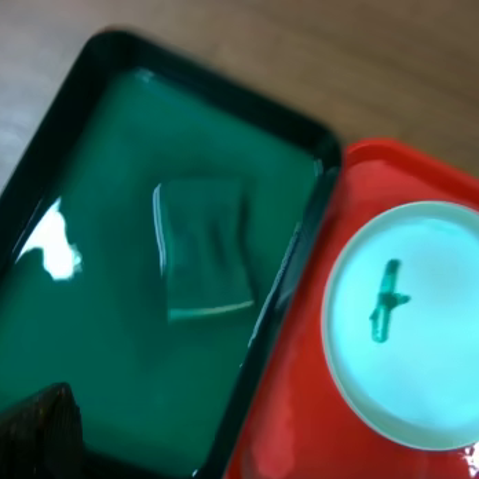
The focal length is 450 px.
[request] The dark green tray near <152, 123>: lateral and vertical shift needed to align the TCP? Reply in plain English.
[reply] Shift it 4.3 inches to the left and 0.5 inches up.
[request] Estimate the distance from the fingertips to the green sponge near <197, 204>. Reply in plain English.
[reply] 9.7 inches.
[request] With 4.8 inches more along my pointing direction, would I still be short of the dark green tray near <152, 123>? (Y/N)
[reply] Y
